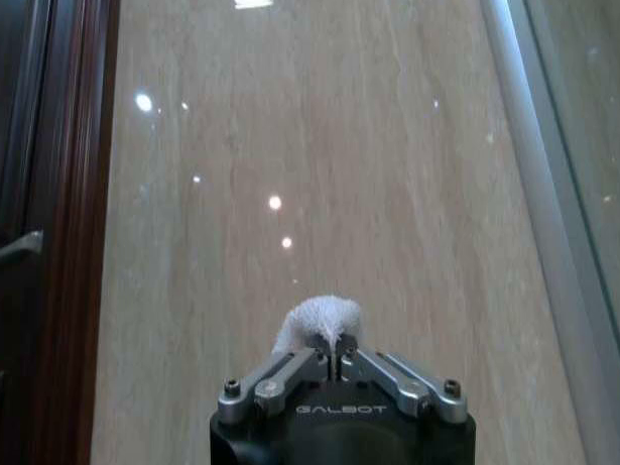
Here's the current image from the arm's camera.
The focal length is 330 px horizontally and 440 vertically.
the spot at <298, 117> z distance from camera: 17 in.
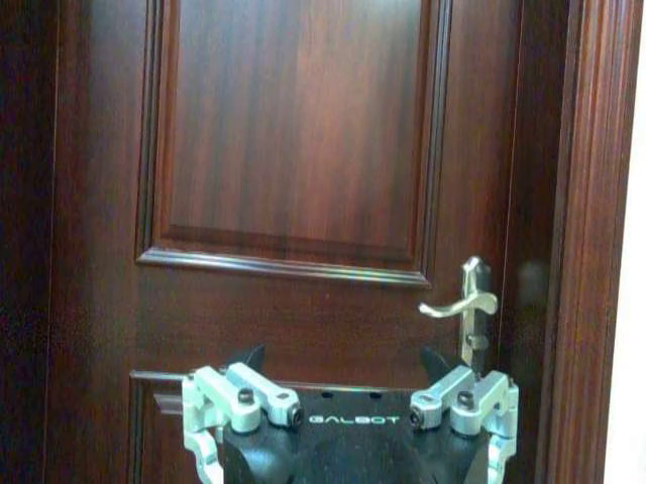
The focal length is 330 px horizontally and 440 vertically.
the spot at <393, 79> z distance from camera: 20 in.
